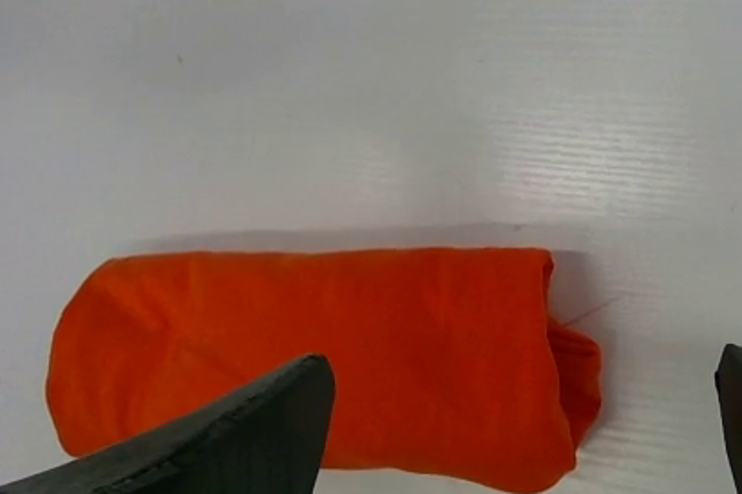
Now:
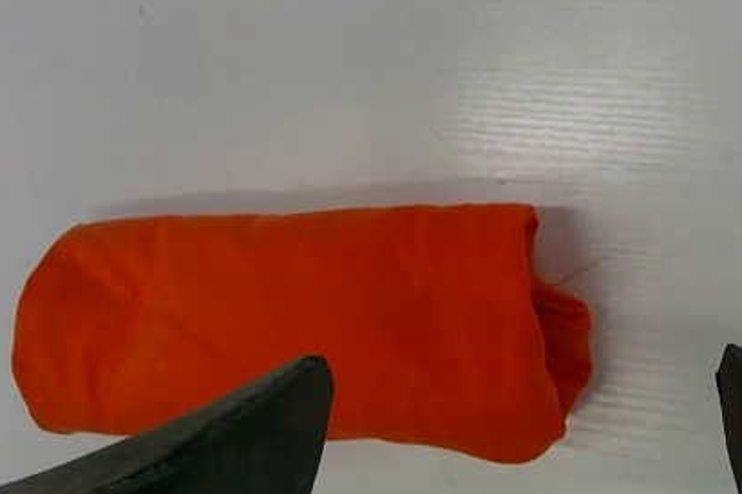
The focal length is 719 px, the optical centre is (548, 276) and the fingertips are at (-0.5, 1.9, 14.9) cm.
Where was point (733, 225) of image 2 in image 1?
[736, 271]
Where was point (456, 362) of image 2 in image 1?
[475, 396]
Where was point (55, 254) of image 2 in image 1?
[90, 286]
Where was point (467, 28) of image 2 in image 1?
[488, 83]
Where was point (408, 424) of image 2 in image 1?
[425, 454]
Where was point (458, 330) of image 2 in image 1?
[477, 365]
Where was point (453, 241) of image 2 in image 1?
[473, 281]
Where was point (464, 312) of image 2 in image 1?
[483, 348]
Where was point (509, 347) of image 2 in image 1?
[525, 383]
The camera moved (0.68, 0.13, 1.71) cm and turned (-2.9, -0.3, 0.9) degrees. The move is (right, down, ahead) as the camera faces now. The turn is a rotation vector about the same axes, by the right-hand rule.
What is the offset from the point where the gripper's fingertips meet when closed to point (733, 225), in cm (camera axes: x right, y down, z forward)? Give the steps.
In image 1: (736, 271)
Lens distortion: small
Corrected for the turn = (736, 271) rotated by (2.9, 0.3, -0.9) degrees = (740, 232)
Shift in x = 740 - 733 = 7 px, too small to triangulate
Estimated depth ~ 25.4 cm
Right of the camera = (x - centre x) * depth / focal length = (733 - 548) * 25.4 / 719 = 6.5 cm
Down from the camera = (y - centre y) * depth / focal length = (225 - 276) * 25.4 / 719 = -1.8 cm
From the fingertips = (right, down, depth) - fingertips = (6.5, -1.8, 25.4) - (-0.5, 1.9, 14.9) = (7.0, -3.7, 10.5) cm
Is that point where the fingertips would close? no
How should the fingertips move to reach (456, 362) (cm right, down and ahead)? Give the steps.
In image 1: (475, 396)
Lens distortion: small
Corrected for the turn = (475, 396) rotated by (2.9, 0.3, -0.9) degrees = (481, 360)
Shift in x = 481 - 456 = 25 px
Pixels from centre = 481 - 548 = -67 px
Depth = (focal length * move right - pixels from centre * move ahead) / shift = (719 * 0.68 - (-67) * 1.71) / 25 = (488.92 - (-114.57)) / 25 = 603.49 / 25 = 24.1 cm
Right of the camera = (x - centre x) * depth / focal length = (456 - 548) * 24.1 / 719 = -3.1 cm
Down from the camera = (y - centre y) * depth / focal length = (362 - 276) * 24.1 / 719 = 2.9 cm
From the fingertips = (right, down, depth) - fingertips = (-3.1, 2.9, 24.1) - (-0.5, 1.9, 14.9) = (-2.6, 1.0, 9.2) cm
Is that point where the fingertips would close? no
